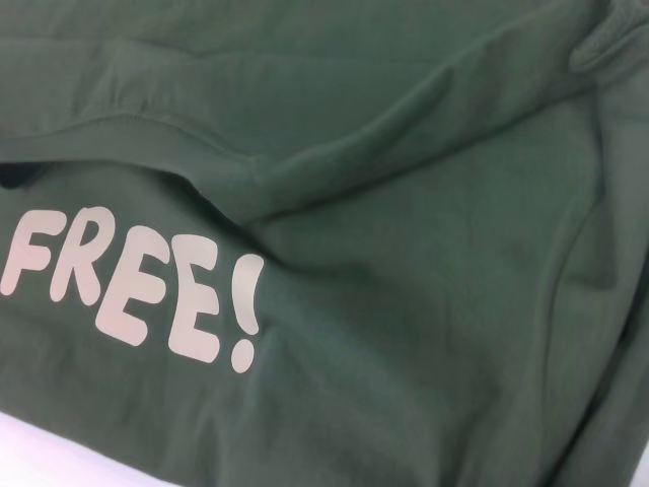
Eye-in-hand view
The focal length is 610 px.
camera to the point at (162, 31) longer than camera to the point at (249, 153)? Answer: Yes
Work out how far the point at (570, 209) is from the point at (212, 31). (Unit: centimeters) Number only. Answer: 20.3
Compute the depth of the point at (212, 31) in camera coordinates. (Unit: centimeters) Number only. Answer: 32.3
The point at (469, 90): more than 60 centimeters from the lens or not? Answer: No
Which is nearer to us in this shot, the point at (255, 255) or the point at (570, 209)? Answer: point at (570, 209)
Taking depth into account, what's the distance between the point at (247, 403) and the point at (249, 153) in centimeters? Number only. Answer: 11.3
Checking: how far is the point at (247, 403) from my camera right now in centimeters? Number only. Answer: 25.1
